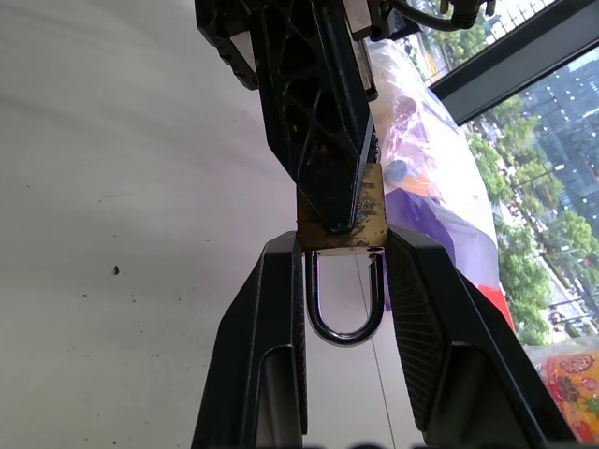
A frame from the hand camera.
what's the real distance the point at [405, 108] to the brass padlock at [371, 213]
(A) 749 mm
(B) 419 mm
(C) 234 mm
-> (B) 419 mm
As seen in the photo, which lies farther from the camera: the point at [405, 108] or the brass padlock at [371, 213]?
(A) the point at [405, 108]
(B) the brass padlock at [371, 213]
-> (A) the point at [405, 108]
Which one is farther, camera-wise: the point at [530, 376] or the point at [573, 407]?
(A) the point at [573, 407]
(B) the point at [530, 376]
-> (A) the point at [573, 407]
Tell me if the point at [314, 297] is farther away than the point at [442, 292].
(A) Yes
(B) No
-> (A) Yes
is the point at [45, 316] more distant from the lens than the point at [188, 296]
(A) No
(B) Yes
-> (A) No
what is distance between the point at [530, 376] and the point at [314, 297]
(A) 104 mm
(B) 146 mm
(C) 52 mm
(D) 74 mm
-> (C) 52 mm
